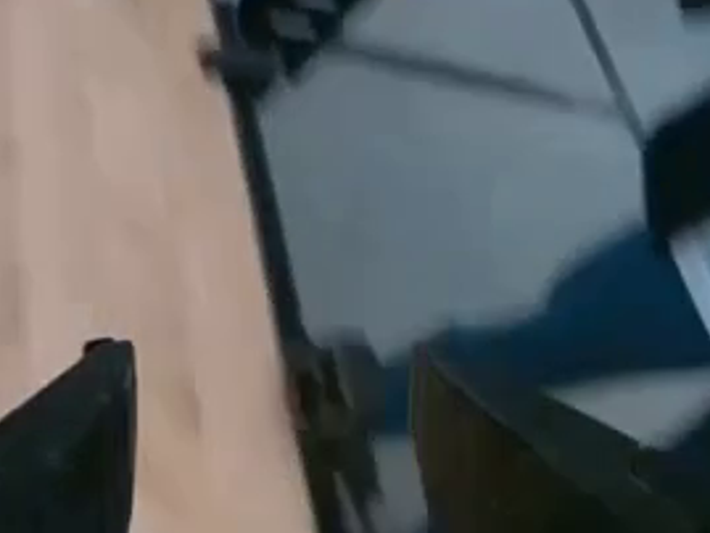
how much farther is pixel 315,175 compared to pixel 336,365
[m]
Answer:
Roughly 1.23 meters
Out of pixel 391,80 and pixel 581,521, which is closer in?
Answer:
Pixel 581,521
Compute the norm of the vector from pixel 391,80 to pixel 315,175. [m]
Answer:
Roughly 0.40 meters
Which is the more distant of pixel 563,455 and pixel 331,215?
Answer:
Pixel 331,215
Estimate the camera's range to pixel 307,98. [m]
Answer:
Roughly 1.78 meters
